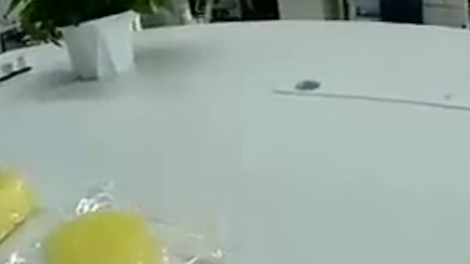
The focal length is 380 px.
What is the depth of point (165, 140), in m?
0.456
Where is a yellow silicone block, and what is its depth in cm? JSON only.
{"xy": [105, 259], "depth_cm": 22.5}
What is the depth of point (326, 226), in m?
0.275
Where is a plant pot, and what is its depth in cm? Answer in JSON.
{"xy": [98, 44], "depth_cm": 73.6}
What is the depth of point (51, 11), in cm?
70.4
